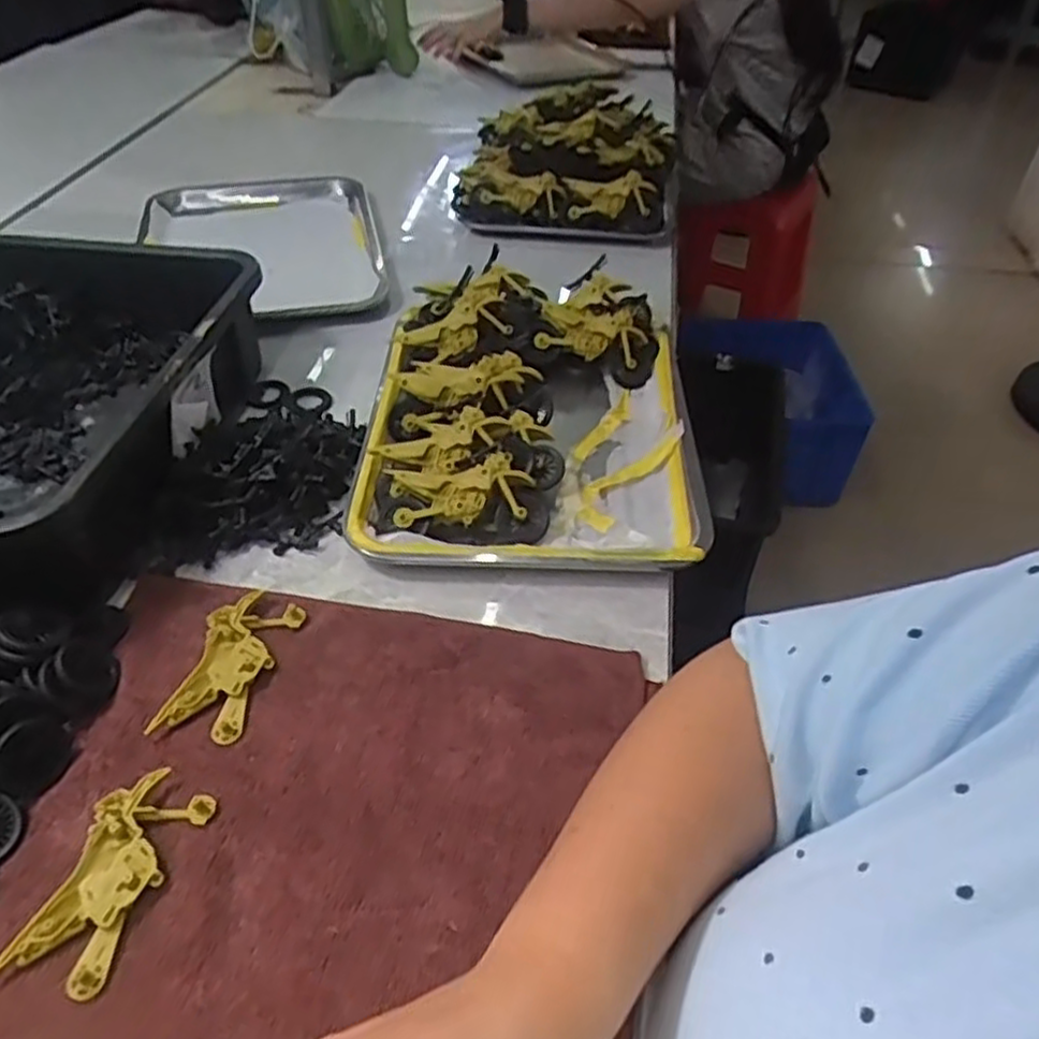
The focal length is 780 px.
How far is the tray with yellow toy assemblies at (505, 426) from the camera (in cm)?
63.8
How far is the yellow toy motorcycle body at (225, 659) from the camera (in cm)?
47.1
